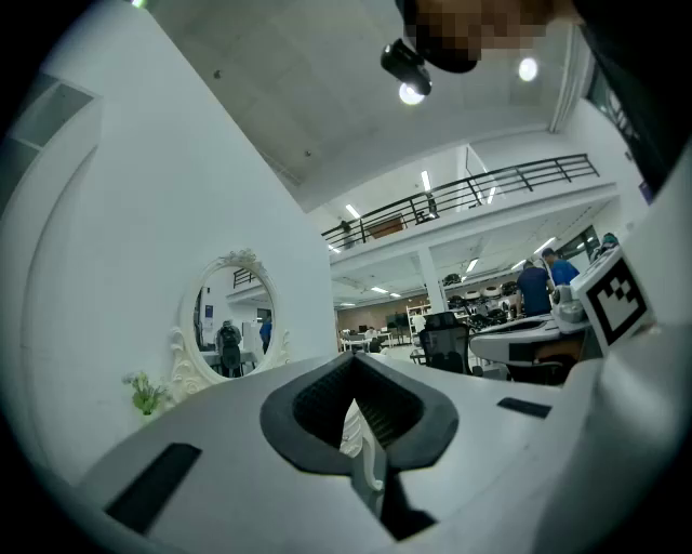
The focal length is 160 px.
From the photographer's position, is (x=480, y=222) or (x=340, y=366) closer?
(x=340, y=366)

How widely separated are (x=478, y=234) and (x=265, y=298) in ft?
11.560

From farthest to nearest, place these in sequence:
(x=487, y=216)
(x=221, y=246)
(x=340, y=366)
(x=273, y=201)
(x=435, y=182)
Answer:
(x=435, y=182)
(x=487, y=216)
(x=273, y=201)
(x=221, y=246)
(x=340, y=366)

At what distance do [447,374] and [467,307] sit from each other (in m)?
3.158

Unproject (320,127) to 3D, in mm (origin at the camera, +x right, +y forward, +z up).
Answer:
(-702, 3328, 3844)

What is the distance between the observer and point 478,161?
2.968 meters

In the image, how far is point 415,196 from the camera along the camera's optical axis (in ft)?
11.315

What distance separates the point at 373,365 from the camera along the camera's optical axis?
8.6 centimetres

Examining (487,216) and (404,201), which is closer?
(487,216)

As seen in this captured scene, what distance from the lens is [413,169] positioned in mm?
4150

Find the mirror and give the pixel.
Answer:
(234, 331)

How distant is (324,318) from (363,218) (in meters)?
3.099

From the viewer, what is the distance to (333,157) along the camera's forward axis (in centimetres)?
417.3

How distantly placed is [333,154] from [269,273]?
470.4 centimetres

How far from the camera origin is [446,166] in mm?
3925

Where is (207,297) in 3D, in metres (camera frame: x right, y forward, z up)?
(-0.638, 0.604, -0.096)

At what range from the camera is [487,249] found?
344.3cm

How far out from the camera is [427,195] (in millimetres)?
3432
